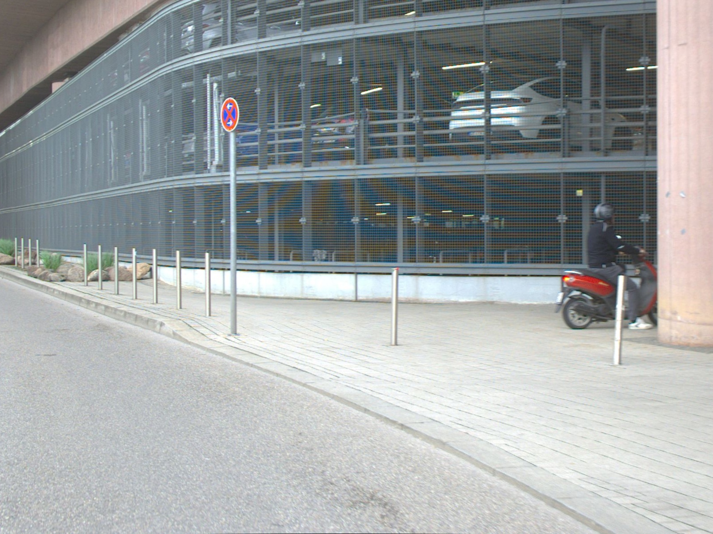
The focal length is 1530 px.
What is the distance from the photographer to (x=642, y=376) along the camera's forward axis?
1411cm

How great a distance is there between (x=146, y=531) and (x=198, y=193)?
2643 cm

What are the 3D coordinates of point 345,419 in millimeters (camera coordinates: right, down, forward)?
(-85, 1163, 11728)

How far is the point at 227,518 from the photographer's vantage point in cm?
780

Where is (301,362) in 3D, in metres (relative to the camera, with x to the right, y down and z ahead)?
(-0.58, 1.00, 16.06)

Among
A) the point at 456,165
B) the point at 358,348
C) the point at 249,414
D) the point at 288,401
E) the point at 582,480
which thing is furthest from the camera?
the point at 456,165

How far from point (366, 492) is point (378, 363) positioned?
7.16 meters

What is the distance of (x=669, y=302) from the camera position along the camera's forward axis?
67.1 ft

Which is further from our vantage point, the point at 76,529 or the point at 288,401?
the point at 288,401

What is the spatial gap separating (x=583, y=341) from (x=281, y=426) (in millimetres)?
7822

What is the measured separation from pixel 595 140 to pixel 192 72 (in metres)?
9.74

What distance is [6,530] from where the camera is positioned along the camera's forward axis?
753 cm

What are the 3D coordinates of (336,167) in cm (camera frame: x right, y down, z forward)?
(-39, -191, 2933)

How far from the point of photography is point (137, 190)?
40621 mm

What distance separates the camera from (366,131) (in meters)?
28.4

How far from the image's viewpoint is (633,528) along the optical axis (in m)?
7.34

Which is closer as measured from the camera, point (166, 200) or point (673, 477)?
point (673, 477)

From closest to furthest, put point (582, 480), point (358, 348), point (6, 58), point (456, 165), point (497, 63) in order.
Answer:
point (582, 480) → point (358, 348) → point (456, 165) → point (497, 63) → point (6, 58)

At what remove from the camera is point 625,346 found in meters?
17.6

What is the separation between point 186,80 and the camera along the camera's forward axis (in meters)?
34.2

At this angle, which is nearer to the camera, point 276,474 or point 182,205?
point 276,474

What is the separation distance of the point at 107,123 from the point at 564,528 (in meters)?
39.7

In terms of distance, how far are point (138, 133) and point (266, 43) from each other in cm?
1032
